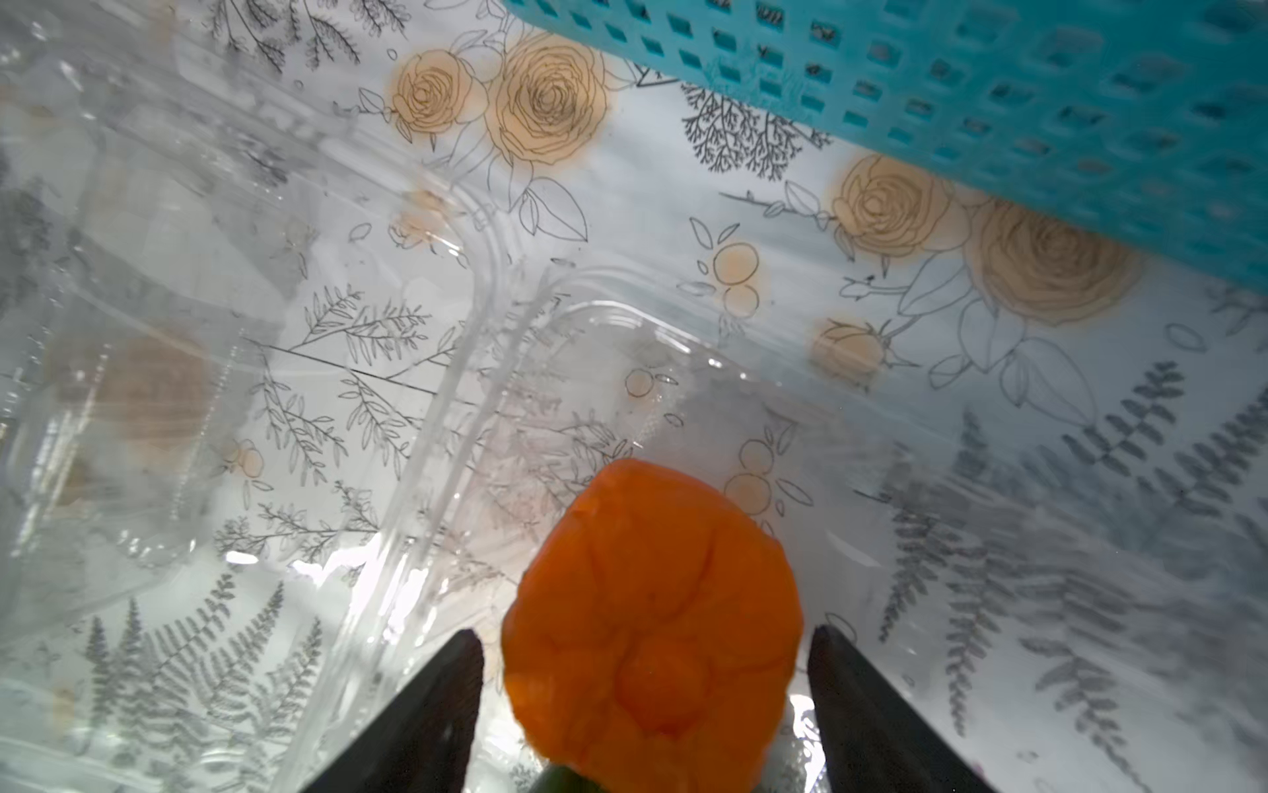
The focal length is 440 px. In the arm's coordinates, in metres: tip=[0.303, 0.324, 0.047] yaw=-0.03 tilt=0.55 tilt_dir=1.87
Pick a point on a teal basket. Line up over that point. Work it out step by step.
Teal basket: at (1093, 108)
Going straight down, the gripper lands at: (642, 652)
Offset right in the image ≈ 0.077 m
Offset up in the image ≈ 0.094 m
Image right, in the arm's axes = (cos(yaw), sin(yaw)) = (cos(-0.03), sin(-0.03)) = (1.000, -0.030)
Image up, in the arm's axes = (-sin(yaw), cos(yaw)) = (0.030, 1.000)
Move = offset right × image right + offset up × image up = 0.077 × (1.000, -0.030) + 0.094 × (0.030, 1.000) = (0.080, 0.092) m
New position = tip + move = (0.303, 0.324) + (0.080, 0.092) = (0.383, 0.416) m
Distance to move = √(0.080² + 0.092²) = 0.122 m
Lined up before the move (within 0.02 m)? 0.122 ≥ 0.02, so no
